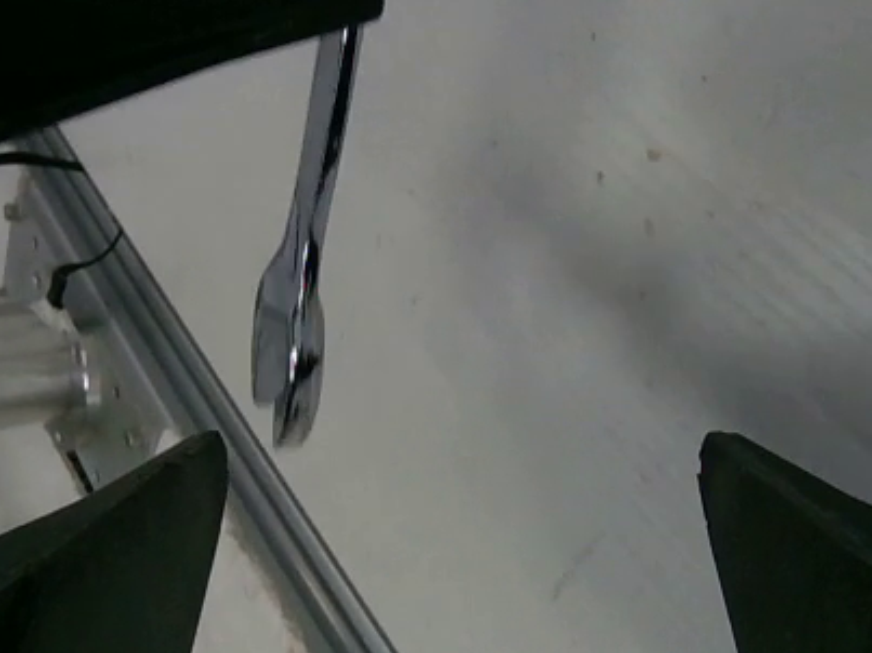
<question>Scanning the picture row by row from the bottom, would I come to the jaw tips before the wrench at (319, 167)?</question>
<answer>yes</answer>
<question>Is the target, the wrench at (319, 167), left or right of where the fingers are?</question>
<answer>left</answer>
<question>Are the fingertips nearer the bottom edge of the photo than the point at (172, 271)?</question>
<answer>yes</answer>
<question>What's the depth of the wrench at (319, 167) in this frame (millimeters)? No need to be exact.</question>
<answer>174</answer>
